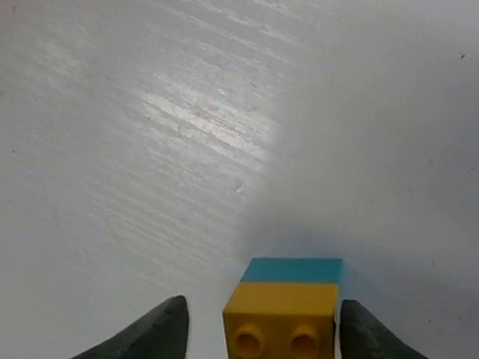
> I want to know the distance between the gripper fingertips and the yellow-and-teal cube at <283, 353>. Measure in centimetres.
1.4
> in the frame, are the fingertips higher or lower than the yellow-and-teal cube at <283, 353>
higher
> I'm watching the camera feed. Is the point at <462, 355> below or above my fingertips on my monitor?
below
